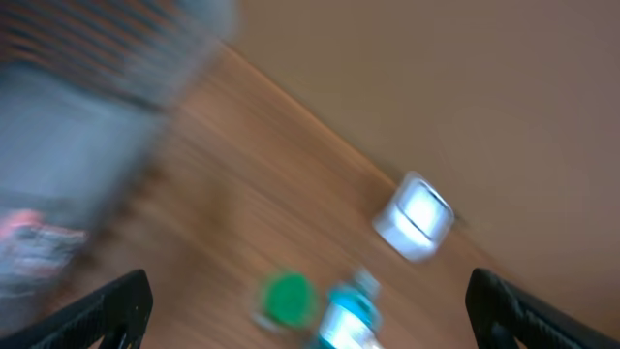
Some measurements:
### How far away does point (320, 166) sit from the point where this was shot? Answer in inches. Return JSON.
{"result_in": 25.3}

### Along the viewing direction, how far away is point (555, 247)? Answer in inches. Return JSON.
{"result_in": 26.2}

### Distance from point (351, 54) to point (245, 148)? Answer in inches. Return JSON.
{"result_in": 10.4}

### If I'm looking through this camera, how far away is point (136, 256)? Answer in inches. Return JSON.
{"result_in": 16.4}

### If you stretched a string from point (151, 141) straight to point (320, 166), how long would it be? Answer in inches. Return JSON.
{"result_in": 12.2}

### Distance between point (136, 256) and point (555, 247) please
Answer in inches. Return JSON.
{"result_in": 31.5}

